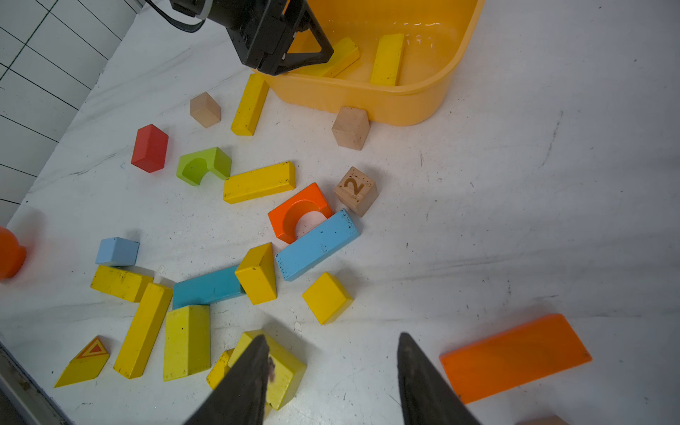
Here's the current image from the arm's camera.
more remote of the surface at (265, 140) and the surface at (286, 390) ... surface at (265, 140)
the surface at (137, 323) camera depth (mm) ... 274
the surface at (472, 237) depth (from camera) (mm) ... 211
est. distance the surface at (265, 140) to the surface at (472, 237) (mm) ... 267
line length the surface at (597, 213) to the surface at (286, 390) (mm) ... 282
true distance the surface at (487, 288) to the surface at (137, 323) (mm) ... 366
the surface at (487, 288) camera distance (mm) ... 196
